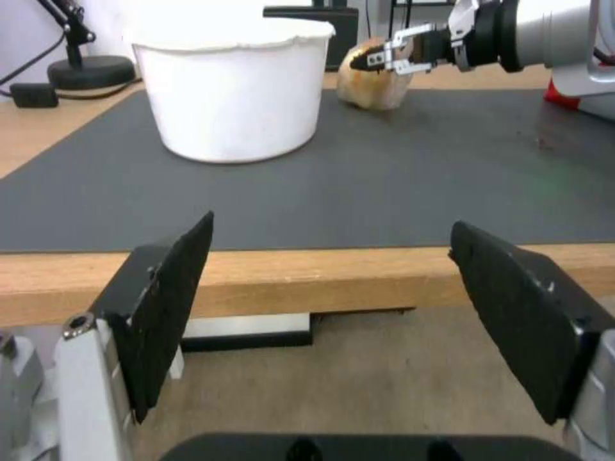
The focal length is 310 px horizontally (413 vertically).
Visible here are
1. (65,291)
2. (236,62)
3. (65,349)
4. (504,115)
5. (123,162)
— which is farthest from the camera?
(504,115)

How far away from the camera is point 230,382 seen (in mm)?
1128

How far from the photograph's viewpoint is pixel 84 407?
0.205 feet

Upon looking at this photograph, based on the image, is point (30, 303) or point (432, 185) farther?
point (432, 185)

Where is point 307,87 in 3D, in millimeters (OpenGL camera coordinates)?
(2, 113, -325)

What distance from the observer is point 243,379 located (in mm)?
1135

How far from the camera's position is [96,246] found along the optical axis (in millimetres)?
223

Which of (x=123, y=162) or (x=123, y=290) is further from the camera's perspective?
(x=123, y=162)

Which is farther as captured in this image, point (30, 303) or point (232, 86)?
point (232, 86)

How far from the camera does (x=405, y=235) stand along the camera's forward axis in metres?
0.239

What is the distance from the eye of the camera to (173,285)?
0.100 meters

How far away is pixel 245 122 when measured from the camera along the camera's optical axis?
0.303m

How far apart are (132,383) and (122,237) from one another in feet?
0.580

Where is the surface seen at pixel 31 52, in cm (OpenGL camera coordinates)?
(-63.0, 30.8, -70.8)

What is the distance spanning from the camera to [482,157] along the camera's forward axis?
34.4 cm

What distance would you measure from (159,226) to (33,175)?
16.2 cm

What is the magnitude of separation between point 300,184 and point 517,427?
1119mm

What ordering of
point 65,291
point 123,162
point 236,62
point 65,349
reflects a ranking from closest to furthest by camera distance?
point 65,349, point 65,291, point 236,62, point 123,162

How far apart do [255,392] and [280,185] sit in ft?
3.090

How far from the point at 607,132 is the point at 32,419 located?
579mm

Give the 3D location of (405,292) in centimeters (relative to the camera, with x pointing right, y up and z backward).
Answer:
(7.0, -3.2, -21.8)

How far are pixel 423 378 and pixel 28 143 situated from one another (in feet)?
3.873

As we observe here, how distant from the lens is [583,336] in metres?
0.071
